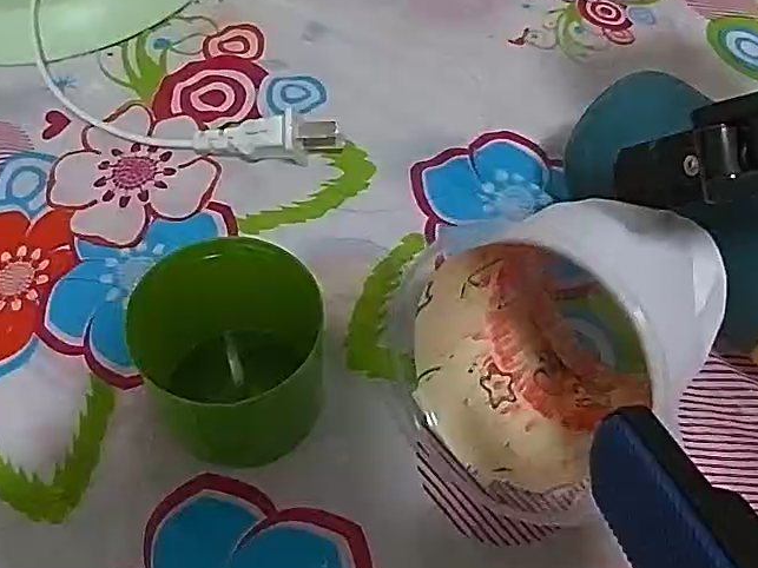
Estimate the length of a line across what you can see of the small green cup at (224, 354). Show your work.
Actual size ≈ 6.2 cm
Edge pixels: (224, 238), (224, 463)
Size in the image = 463 − 238 = 225 px
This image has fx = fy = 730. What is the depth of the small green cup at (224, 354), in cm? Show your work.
Depth = focal length × actual size / size in the image = 730 × 6.2 / 225 = 20.1 cm
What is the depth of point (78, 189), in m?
0.28
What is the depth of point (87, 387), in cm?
21.8
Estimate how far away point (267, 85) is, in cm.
31.1
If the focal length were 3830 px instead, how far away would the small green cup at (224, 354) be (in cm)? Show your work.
Depth = focal length × actual size / size in the image = 3830 × 6.2 / 225 = 105.5 cm
